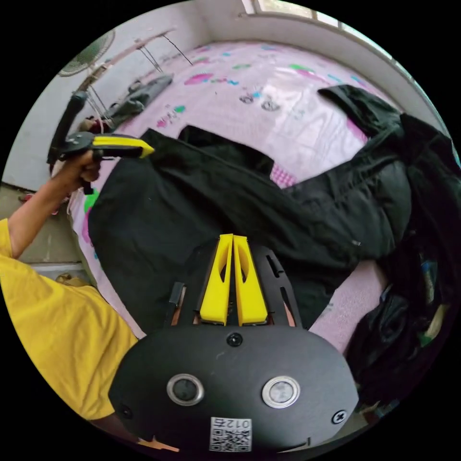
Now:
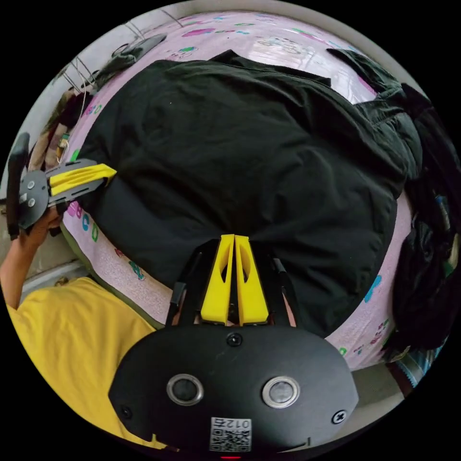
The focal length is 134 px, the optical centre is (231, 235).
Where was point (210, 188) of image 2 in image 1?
[163, 271]
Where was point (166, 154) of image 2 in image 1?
[143, 239]
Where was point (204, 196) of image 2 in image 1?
[161, 274]
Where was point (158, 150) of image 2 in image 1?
[139, 234]
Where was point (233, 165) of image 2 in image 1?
[176, 259]
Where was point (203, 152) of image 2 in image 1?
[162, 245]
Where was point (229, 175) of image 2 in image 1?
[173, 266]
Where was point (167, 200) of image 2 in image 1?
[143, 269]
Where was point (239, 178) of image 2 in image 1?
[178, 269]
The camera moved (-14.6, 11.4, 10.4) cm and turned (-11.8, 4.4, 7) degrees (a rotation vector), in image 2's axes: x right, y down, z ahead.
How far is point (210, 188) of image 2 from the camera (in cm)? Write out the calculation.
Same point in image 1: (163, 271)
Lens distortion: too large to triangulate
Estimated depth ~ 18.9 cm
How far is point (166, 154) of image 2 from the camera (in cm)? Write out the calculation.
Same point in image 1: (143, 239)
Lens distortion: too large to triangulate
Estimated depth ~ 18.5 cm
